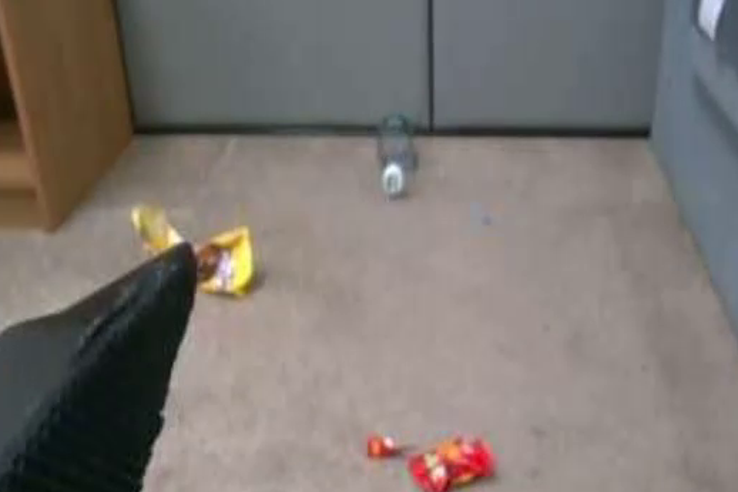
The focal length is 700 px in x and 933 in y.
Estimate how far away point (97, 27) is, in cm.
119.9
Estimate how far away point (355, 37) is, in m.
1.305
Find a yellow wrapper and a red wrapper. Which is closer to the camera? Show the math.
Yellow wrapper: pixel (224, 257), depth ≈ 95.6 cm
Red wrapper: pixel (458, 461), depth ≈ 68.9 cm
Depths: 68.9 < 95.6
Closer to the camera: red wrapper
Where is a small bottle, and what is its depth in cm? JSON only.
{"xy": [395, 133], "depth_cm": 129.8}
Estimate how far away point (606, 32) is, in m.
1.289
